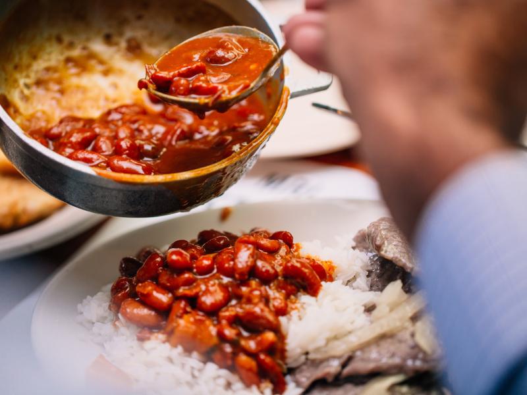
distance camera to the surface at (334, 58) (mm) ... 363
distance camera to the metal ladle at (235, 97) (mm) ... 443
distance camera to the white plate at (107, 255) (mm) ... 549
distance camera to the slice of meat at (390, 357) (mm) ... 422
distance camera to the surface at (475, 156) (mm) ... 333
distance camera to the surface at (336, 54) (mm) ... 362
